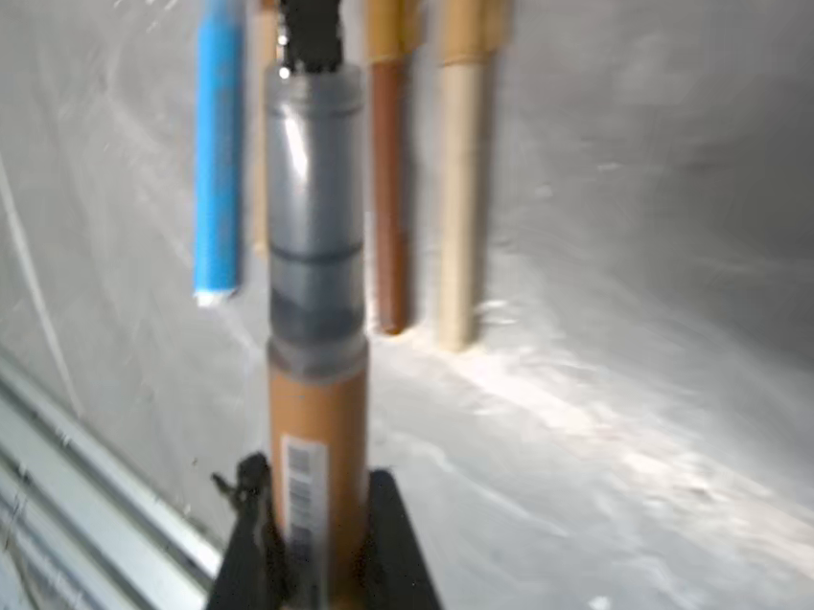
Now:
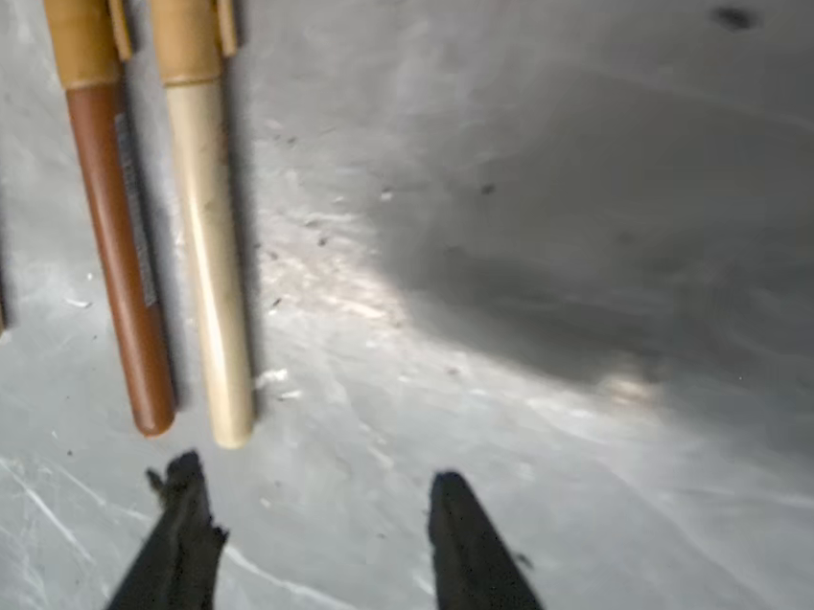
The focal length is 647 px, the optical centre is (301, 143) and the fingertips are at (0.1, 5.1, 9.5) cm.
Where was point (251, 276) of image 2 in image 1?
[486, 222]
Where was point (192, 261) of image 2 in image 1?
[440, 202]
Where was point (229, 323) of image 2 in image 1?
[463, 254]
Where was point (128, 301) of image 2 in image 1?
[386, 224]
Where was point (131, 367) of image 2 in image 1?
[380, 277]
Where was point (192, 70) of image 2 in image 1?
[466, 52]
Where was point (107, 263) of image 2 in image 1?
[375, 194]
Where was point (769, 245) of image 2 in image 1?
out of view
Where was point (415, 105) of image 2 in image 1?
[641, 97]
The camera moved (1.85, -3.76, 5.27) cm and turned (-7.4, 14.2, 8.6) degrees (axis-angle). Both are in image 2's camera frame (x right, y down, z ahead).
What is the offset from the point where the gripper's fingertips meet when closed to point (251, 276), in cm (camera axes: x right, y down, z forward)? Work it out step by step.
In image 1: (486, 222)
Lens distortion: small
With the camera's turn undone = (486, 222) rotated by (7.4, -14.2, -8.6) degrees = (324, 121)
Disparity in y = 121 − 276 = -155 px
Pixels from centre = 121 − 143 = -22 px
Depth = (focal length × move down − pixels from centre × move ahead) ÷ disparity = (647 × (-3.76) − (-22) × 5.27) ÷ (-155) = (-2432.72 − (-115.94)) ÷ (-155) = -2316.78 ÷ (-155) = 14.9 cm
Right of the camera ≈ -1.2 cm
Down from the camera ≈ 2.9 cm
Offset = (right, down, depth) − fingertips = (-1.2, 2.9, 14.9) − (0.1, 5.1, 9.5) = (-1.3, -2.2, 5.4) cm
Would closing now pinch that exact spot? no
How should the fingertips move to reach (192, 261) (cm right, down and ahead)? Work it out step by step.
In image 1: (440, 202)
Lens distortion: small
With the camera's turn undone = (440, 202) rotated by (7.4, -14.2, -8.6) degrees = (279, 109)
Disparity in y = 109 − 261 = -152 px
Pixels from centre = 109 − 143 = -34 px
Depth = (focal length × move down − pixels from centre × move ahead) ÷ disparity = (647 × (-3.76) − (-34) × 5.27) ÷ (-152) = (-2432.72 − (-179.18)) ÷ (-152) = -2253.54 ÷ (-152) = 14.8 cm
Right of the camera ≈ -2.5 cm
Down from the camera ≈ 2.5 cm
Offset = (right, down, depth) − fingertips = (-2.5, 2.5, 14.8) − (0.1, 5.1, 9.5) = (-2.6, -2.6, 5.3) cm
Would closing now pinch that exact spot? no
